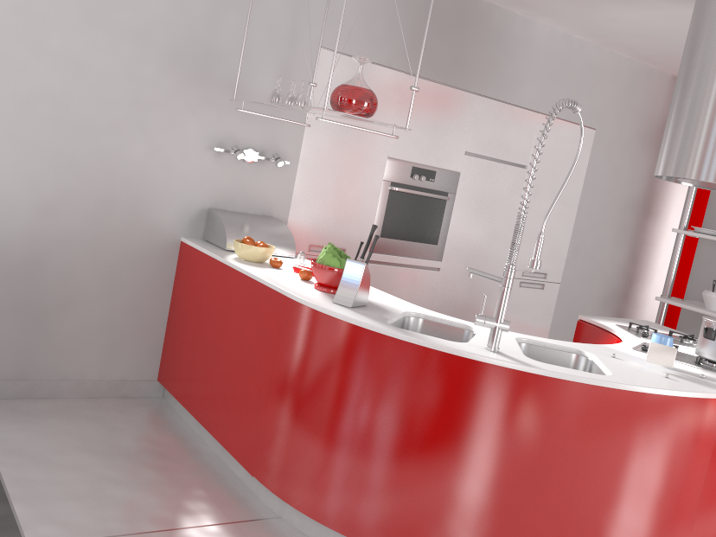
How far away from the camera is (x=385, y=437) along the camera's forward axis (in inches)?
108

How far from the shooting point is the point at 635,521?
2708 mm

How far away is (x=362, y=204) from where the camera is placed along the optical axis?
15.2 ft

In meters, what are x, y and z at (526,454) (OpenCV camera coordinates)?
(0.57, 0.63, 2.61)

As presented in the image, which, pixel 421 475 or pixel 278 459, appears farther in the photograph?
pixel 278 459

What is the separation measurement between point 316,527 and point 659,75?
180 inches

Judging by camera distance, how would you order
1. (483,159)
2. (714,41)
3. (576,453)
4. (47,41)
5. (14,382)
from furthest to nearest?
(483,159), (14,382), (47,41), (714,41), (576,453)

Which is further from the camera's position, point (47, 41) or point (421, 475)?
point (47, 41)

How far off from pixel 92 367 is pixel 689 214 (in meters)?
4.31

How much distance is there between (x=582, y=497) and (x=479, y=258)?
9.03ft

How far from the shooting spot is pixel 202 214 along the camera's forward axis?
4.10 metres

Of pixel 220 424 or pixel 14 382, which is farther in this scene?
pixel 14 382

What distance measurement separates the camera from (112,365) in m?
4.01

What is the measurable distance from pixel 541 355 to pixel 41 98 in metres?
2.52

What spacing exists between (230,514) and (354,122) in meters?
1.83

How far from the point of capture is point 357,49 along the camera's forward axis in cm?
439

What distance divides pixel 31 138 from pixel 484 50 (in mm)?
2793

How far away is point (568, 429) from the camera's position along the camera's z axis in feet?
8.53

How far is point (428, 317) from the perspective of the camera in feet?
10.4

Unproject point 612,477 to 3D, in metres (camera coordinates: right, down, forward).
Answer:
(0.88, 0.72, 2.65)

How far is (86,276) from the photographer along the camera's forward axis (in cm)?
384

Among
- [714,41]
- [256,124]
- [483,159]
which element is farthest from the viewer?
[483,159]

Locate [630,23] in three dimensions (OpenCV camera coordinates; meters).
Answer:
(1.67, -1.50, 4.66)
